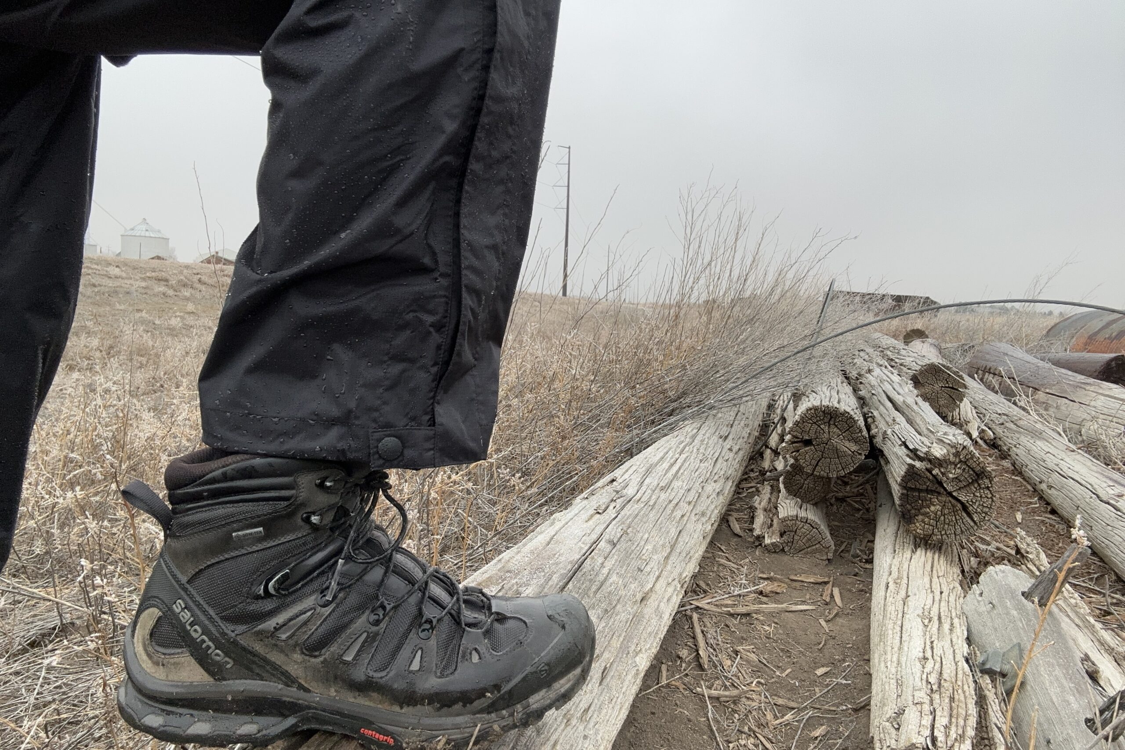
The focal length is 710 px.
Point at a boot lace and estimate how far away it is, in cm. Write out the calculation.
Pixel: (390, 558)
Edges: (323, 483), (462, 628)
Span in the image = √((462 − 323)² + (628 − 483)²) = 201 px
True span ≈ 14.8 cm
Distance from the camera = focal length × true span ÷ span in the image = 710 × 14.8 ÷ 201 = 52.3 cm
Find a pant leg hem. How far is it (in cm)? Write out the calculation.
Pixel: (324, 441)
Edges: (203, 427), (481, 457)
Span in the image = √((481 − 203)² + (457 − 427)²) = 280 px
True span ≈ 17.4 cm
Distance from the camera = focal length × true span ÷ span in the image = 710 × 17.4 ÷ 280 = 44.1 cm
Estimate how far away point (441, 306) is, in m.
0.445
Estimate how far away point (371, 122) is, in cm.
42.4
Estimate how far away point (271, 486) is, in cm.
46.0
